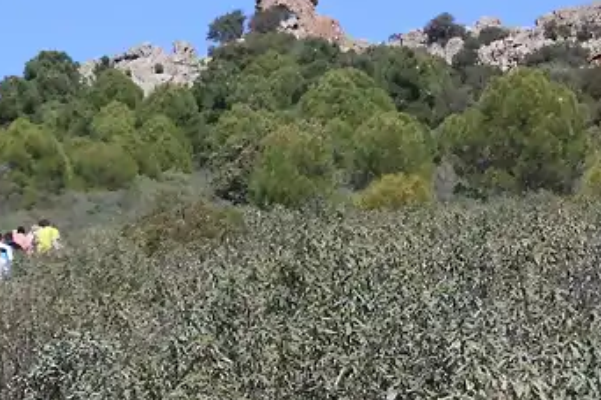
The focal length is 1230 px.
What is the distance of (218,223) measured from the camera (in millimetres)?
16279

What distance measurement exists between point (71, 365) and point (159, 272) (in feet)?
10.7

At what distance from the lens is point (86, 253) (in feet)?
35.1

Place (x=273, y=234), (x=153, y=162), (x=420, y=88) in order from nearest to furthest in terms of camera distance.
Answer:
(x=273, y=234)
(x=153, y=162)
(x=420, y=88)

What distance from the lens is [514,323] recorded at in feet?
18.0

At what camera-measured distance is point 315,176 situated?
25883 millimetres

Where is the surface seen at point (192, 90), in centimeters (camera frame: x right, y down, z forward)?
(-482, -490, 5464)

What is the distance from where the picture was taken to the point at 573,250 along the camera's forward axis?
25.6 ft

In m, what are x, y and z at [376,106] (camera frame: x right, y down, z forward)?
(2.63, -3.24, 42.50)

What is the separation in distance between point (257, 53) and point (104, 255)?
61.3m

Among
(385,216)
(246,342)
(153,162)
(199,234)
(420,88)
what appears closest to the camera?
(246,342)

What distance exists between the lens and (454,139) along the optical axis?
30494 millimetres

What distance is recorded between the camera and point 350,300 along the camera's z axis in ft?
19.2

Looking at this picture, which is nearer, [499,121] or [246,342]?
[246,342]

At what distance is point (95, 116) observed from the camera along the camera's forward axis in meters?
46.0

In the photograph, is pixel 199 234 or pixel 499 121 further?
pixel 499 121

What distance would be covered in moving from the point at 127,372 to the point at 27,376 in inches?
25.9

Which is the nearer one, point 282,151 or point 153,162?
point 282,151

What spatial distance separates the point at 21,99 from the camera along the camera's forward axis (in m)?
53.6

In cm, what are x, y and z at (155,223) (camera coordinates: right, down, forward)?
(-195, 32, 1654)

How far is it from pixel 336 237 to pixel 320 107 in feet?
110

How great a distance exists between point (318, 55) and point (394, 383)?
59.8 m

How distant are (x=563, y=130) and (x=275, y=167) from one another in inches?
266
